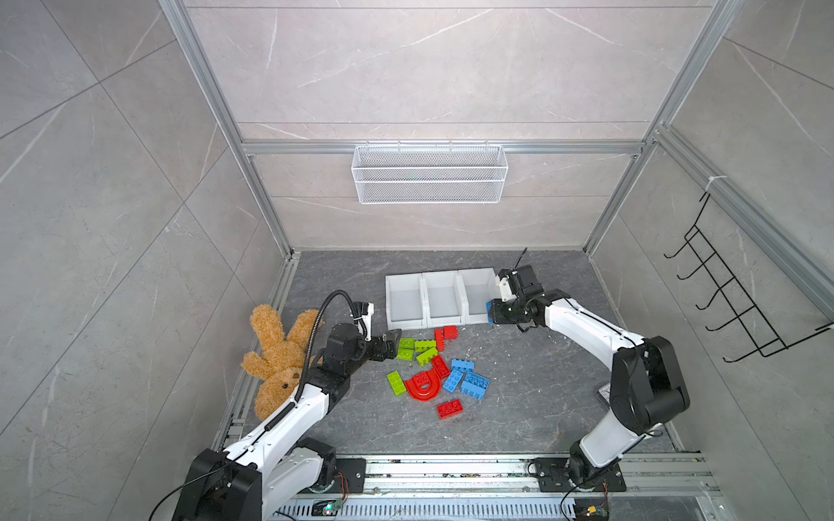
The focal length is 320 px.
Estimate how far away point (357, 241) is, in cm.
125.1
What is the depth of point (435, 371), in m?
0.904
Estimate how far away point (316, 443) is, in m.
0.681
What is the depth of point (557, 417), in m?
0.842
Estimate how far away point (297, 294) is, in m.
1.099
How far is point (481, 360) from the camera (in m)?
0.943
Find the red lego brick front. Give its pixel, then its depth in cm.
(453, 407), 83.5 cm
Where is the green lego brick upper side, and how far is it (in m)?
(418, 346), 0.944 m
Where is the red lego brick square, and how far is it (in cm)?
(449, 332), 96.8 cm
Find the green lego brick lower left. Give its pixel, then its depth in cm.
(403, 354), 94.5 cm
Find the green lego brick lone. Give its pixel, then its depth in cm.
(396, 384), 87.6 cm
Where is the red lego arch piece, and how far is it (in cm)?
(424, 387), 88.7 cm
